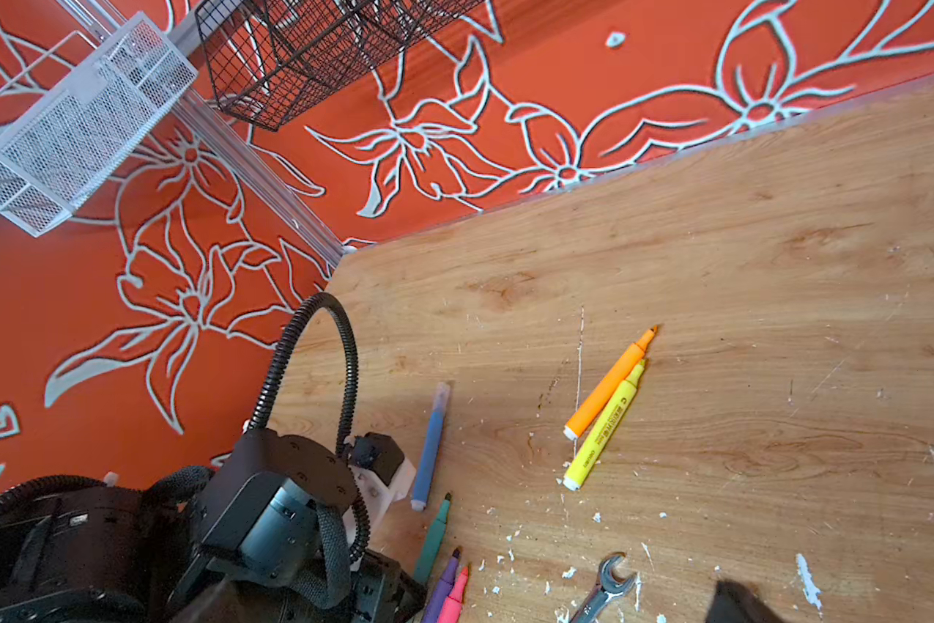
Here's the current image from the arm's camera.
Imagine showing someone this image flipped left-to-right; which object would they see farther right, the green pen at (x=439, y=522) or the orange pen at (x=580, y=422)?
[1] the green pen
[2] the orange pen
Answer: 1
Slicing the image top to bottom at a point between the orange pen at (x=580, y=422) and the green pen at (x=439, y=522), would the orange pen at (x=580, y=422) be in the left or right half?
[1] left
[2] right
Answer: 2
